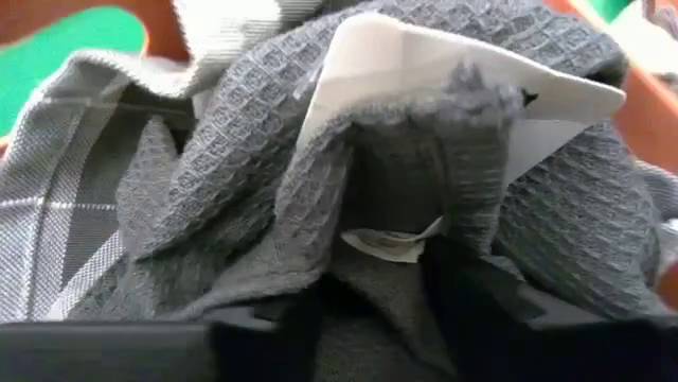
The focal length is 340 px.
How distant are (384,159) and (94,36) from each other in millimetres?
158

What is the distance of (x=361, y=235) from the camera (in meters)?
0.101

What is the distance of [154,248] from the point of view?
0.291 ft

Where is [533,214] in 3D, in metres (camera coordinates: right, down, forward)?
(0.051, 0.005, 0.091)

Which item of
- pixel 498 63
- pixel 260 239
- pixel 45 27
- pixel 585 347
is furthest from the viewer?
pixel 45 27

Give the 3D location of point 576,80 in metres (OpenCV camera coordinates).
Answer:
(0.049, -0.024, 0.071)

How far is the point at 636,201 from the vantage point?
3.38 inches

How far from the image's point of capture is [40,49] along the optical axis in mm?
151

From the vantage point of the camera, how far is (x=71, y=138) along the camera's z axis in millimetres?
129

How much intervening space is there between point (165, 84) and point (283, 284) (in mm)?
79

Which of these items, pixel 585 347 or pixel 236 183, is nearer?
pixel 585 347

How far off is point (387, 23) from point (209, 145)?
0.050 meters

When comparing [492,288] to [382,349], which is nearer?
[492,288]

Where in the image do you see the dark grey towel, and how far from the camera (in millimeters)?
(350,212), 96 millimeters

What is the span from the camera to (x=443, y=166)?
80 millimetres

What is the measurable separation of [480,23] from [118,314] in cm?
12.0

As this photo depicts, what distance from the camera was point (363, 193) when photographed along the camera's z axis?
9.1cm

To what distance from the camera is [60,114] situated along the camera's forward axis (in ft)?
0.410
